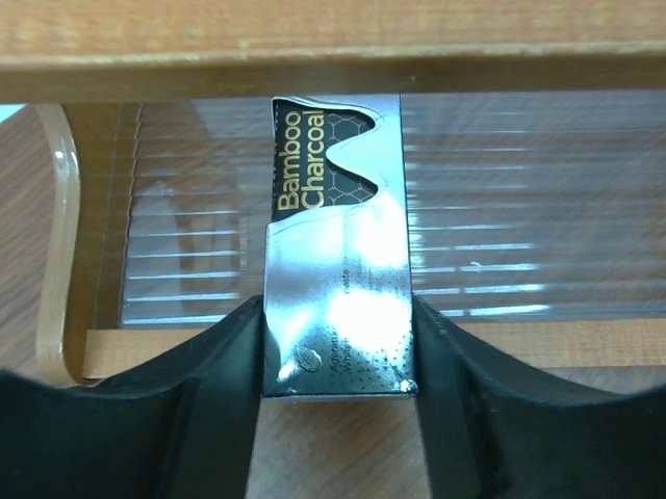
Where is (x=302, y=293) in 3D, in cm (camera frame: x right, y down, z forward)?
(-1.2, 1.2, 12.9)

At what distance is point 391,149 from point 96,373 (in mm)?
147

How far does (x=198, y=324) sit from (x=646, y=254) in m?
0.221

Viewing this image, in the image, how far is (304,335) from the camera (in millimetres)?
125

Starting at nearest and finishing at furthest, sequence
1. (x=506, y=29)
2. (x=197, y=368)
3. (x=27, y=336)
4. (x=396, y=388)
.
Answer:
(x=506, y=29), (x=197, y=368), (x=396, y=388), (x=27, y=336)

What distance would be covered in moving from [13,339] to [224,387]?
0.166 m

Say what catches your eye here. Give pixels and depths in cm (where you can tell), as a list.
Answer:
- wooden rail [333,47]: 4.6 cm
- held carton [338,282]: 13.1 cm
- clear panel [520,208]

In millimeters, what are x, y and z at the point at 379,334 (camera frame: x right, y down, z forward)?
(12, 24, 127)

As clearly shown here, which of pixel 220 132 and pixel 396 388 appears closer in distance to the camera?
pixel 396 388

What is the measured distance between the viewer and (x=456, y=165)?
0.213m

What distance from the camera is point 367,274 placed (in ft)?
0.433

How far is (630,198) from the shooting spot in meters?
0.208

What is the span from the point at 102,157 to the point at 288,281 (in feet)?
0.385

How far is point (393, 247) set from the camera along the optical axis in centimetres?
13.6

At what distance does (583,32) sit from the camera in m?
0.047

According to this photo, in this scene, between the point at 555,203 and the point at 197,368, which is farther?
the point at 555,203

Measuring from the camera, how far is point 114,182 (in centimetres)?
19.2

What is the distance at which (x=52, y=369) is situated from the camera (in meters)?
0.154
